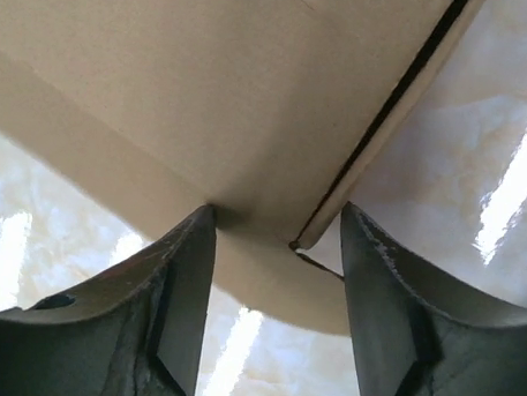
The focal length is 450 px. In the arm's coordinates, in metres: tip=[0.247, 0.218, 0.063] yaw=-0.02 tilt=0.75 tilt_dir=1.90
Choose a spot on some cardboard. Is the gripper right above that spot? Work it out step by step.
Cardboard: at (190, 38)
Going straight down, the gripper lands at: (278, 214)
Error right in the image ≈ -0.022 m
Error up in the image ≈ 0.056 m
Image right, in the arm's axes = (cos(yaw), sin(yaw)) = (cos(-0.02), sin(-0.02)) = (1.000, -0.020)
Image up, in the arm's axes = (-sin(yaw), cos(yaw)) = (0.020, 1.000)
Move = error right × image right + error up × image up = -0.022 × (1.000, -0.020) + 0.056 × (0.020, 1.000) = (-0.021, 0.056) m
New position = tip + move = (0.247, 0.218) + (-0.021, 0.056) = (0.226, 0.274) m
Length of the move = √((-0.021)² + 0.056²) = 0.060 m
Lined up (within 0.02 m)? 0.060 ≥ 0.02, so no
